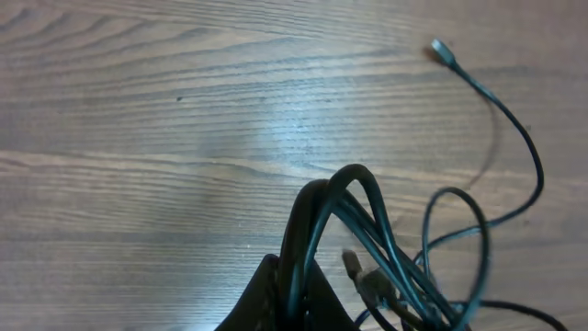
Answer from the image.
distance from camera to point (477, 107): 31.9cm
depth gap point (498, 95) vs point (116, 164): 5.4cm
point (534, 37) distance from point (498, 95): 7.6cm
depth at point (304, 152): 29.4cm
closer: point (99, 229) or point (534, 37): point (99, 229)
